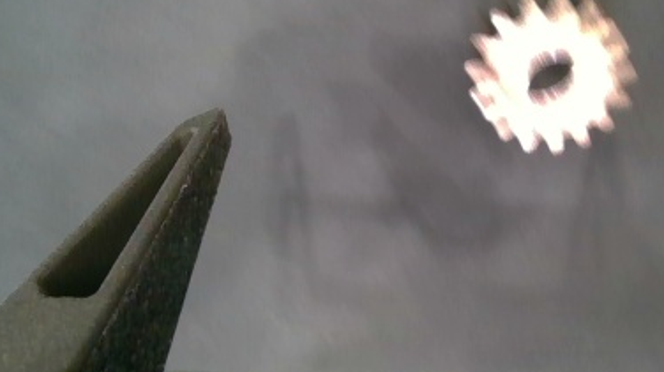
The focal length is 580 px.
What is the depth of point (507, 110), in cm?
15.8
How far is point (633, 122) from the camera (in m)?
0.186
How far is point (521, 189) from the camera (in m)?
0.202
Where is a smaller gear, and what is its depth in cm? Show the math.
Location: (551, 73)
Edge pixels: (484, 116), (615, 29)
Span in pixels = sqrt((615 - 484)^2 + (116 - 29)^2) = 157 px
Actual span ≈ 4.1 cm
Distance from the camera = focal length * actual span / span in pixels = 580 * 4.1 / 157 = 15.1 cm
